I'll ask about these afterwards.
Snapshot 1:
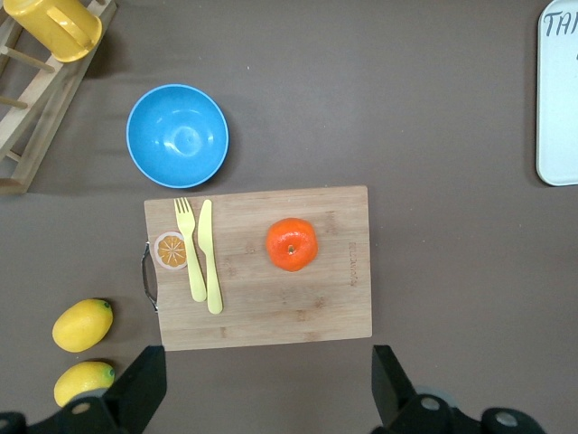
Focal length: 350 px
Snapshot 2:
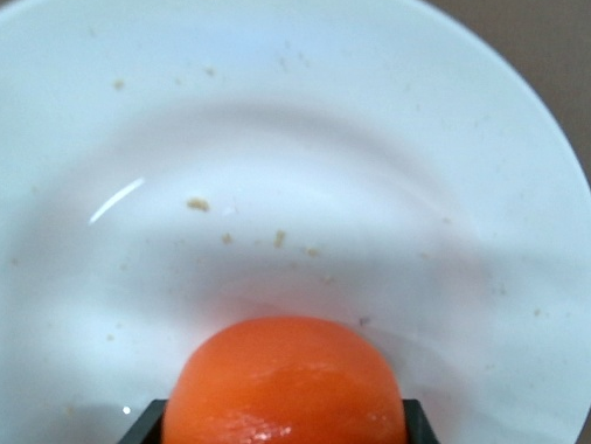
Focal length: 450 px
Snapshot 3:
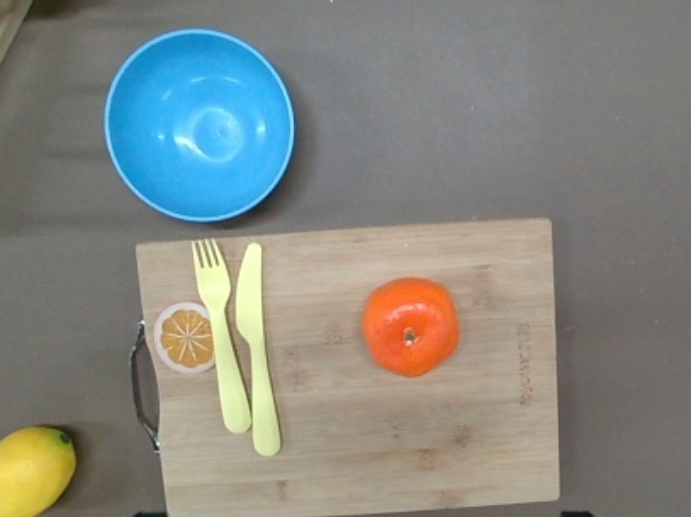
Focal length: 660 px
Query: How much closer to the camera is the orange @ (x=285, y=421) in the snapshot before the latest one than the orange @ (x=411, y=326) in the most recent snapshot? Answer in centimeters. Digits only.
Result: 35.8
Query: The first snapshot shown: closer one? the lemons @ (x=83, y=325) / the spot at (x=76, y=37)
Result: spot at (x=76, y=37)
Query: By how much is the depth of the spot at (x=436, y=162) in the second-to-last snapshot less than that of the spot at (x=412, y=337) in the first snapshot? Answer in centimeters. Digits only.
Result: 42.4
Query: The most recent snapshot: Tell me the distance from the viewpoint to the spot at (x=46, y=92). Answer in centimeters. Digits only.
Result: 54.4
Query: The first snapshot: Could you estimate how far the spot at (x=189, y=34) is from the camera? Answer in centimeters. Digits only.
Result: 49.5
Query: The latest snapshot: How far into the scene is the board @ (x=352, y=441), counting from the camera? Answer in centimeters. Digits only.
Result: 53.9
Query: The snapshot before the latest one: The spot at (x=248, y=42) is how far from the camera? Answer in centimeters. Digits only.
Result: 12.3
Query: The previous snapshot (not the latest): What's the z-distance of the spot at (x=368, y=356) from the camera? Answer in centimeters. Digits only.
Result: 13.3
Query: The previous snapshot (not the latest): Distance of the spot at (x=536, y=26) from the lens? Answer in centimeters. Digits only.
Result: 15.0
